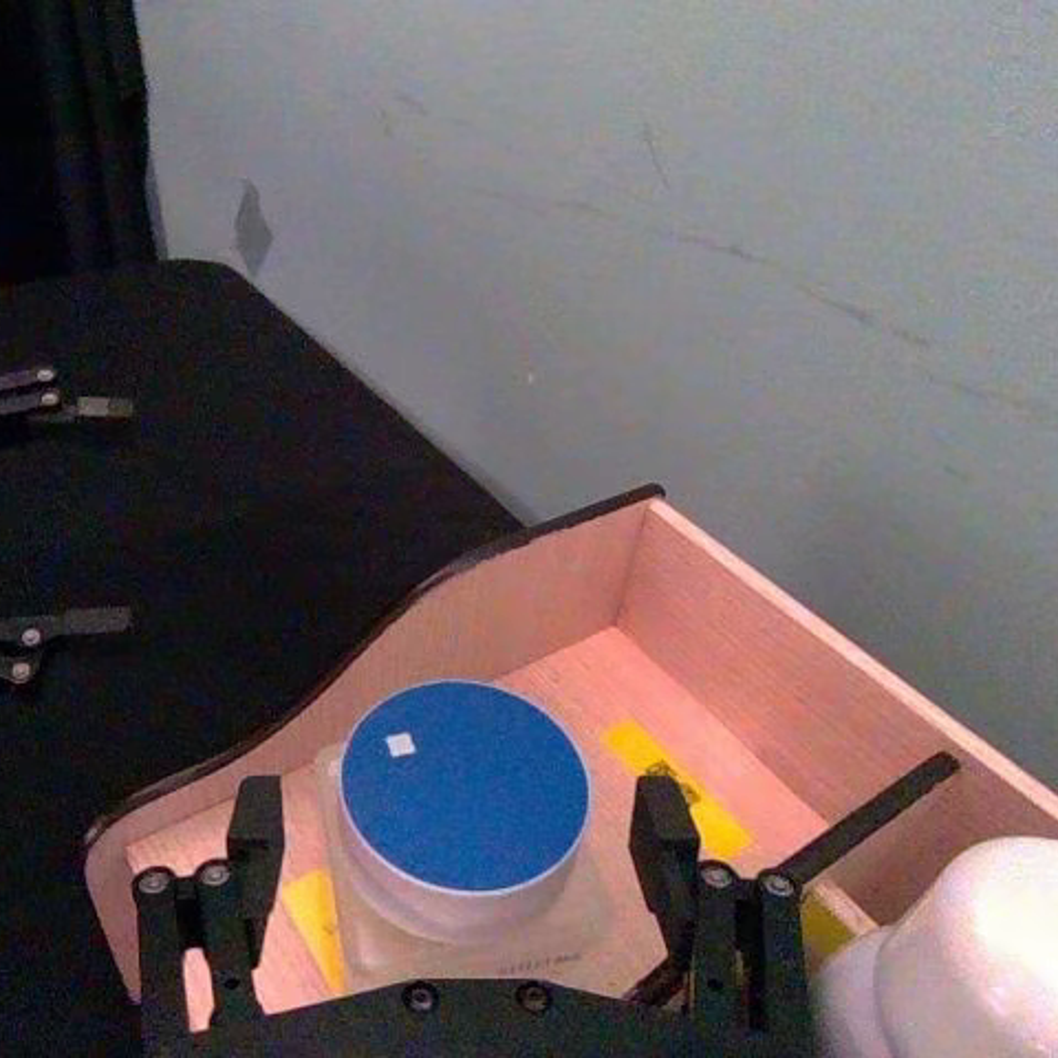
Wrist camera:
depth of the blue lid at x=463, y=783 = 18.2cm.
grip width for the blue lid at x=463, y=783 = 5.1cm.
